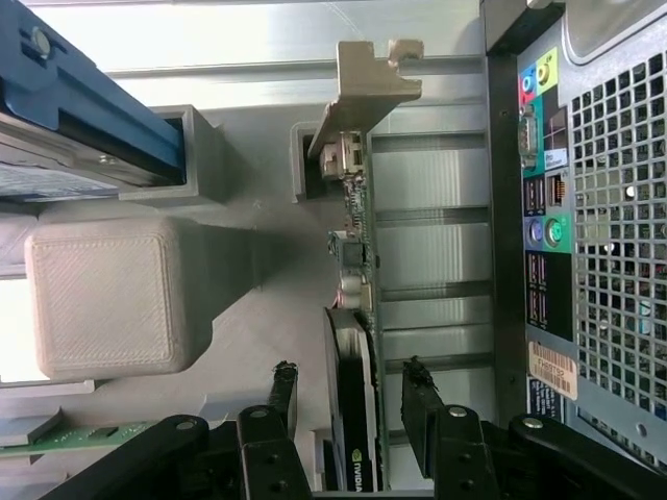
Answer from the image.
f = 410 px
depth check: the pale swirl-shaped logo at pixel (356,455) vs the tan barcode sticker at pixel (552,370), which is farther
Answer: the tan barcode sticker
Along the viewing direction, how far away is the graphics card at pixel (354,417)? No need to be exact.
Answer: 14 cm
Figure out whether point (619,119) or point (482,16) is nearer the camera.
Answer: point (619,119)
